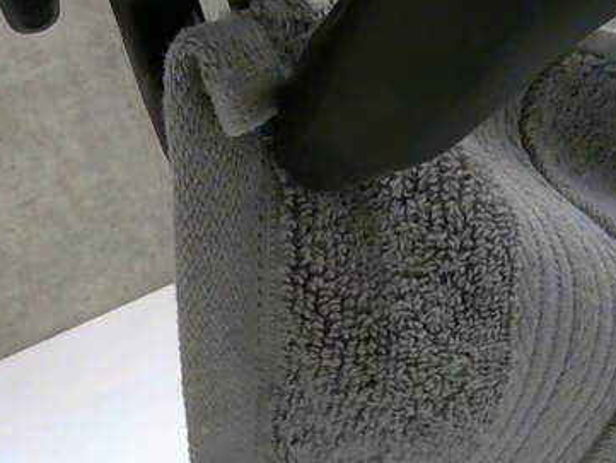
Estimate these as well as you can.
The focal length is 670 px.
how far away is point (38, 453) from the camera in this shot
Answer: 46.4 cm
Find the depth of point (65, 217).
Answer: 67.6 cm
I want to know how far point (60, 229) is from the camera.
Answer: 67.5 cm
Depth of point (87, 359) from the viewer?
Answer: 60.6 cm
I need to know: is point (53, 436) nearer the camera than point (84, 344) is? Answer yes or no.
Answer: Yes
How long would a straight line from point (87, 359) to point (84, 344) be?
Answer: 4.1 cm
